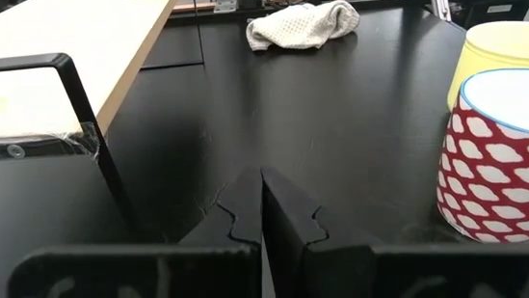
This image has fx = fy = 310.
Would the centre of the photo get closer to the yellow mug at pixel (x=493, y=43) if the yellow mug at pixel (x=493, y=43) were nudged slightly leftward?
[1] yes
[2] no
[1]
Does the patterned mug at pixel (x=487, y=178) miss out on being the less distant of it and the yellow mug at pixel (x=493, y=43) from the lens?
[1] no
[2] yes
[1]
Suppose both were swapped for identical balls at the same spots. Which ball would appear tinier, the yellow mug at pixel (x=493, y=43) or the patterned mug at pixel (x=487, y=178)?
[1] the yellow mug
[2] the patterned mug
[1]
